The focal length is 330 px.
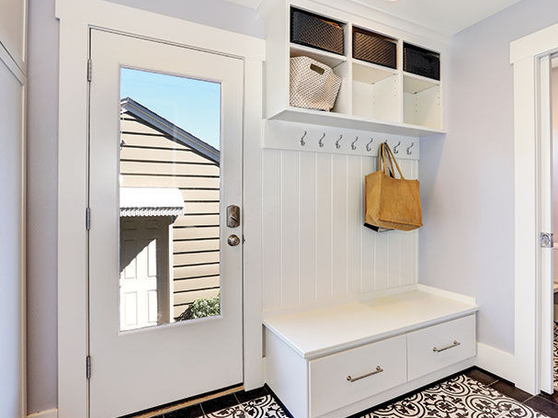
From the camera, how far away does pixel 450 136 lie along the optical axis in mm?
2301

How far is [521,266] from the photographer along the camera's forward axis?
1934 mm

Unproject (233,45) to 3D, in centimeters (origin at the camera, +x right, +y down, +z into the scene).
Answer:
(-26, -92, 183)

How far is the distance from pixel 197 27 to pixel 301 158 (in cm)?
93

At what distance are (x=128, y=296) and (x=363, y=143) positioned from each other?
172 cm

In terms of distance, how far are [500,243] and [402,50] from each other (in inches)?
52.8

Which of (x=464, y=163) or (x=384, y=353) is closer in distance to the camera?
(x=384, y=353)

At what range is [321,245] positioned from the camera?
83.1 inches

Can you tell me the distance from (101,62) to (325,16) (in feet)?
3.96

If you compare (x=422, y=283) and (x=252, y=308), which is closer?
(x=252, y=308)

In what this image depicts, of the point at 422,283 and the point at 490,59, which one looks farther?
the point at 422,283

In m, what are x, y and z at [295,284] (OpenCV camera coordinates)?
(0.10, 0.47, 2.02)

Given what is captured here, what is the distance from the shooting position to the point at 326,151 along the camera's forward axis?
211cm

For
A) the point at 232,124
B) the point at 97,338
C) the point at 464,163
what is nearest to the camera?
the point at 97,338

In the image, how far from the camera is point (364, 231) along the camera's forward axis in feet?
7.50

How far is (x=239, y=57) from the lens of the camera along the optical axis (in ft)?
6.09

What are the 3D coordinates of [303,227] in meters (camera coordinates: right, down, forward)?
(0.15, 0.12, 2.05)

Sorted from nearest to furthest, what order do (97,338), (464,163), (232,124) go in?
(97,338)
(232,124)
(464,163)

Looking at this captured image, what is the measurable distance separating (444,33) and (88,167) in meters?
2.37

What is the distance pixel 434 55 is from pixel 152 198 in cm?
208

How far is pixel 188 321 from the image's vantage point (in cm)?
175

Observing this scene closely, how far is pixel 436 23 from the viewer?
2121 millimetres

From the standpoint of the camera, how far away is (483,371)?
6.98 feet
